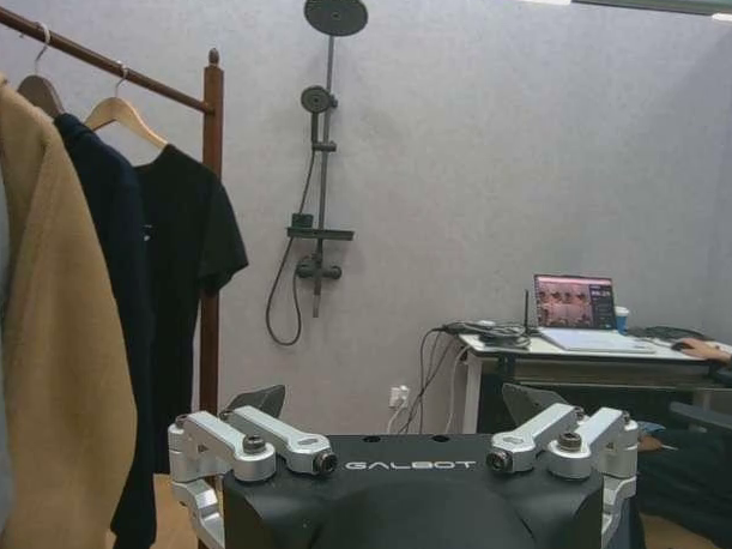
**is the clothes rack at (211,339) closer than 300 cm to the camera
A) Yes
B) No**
A

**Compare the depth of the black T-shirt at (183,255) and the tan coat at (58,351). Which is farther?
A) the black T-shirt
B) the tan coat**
A

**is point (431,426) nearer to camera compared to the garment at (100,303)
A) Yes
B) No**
B

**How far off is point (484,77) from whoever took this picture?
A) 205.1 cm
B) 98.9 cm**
A

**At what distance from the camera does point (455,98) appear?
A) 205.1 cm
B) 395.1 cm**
A

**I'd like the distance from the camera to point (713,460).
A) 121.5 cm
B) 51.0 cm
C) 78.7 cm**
A

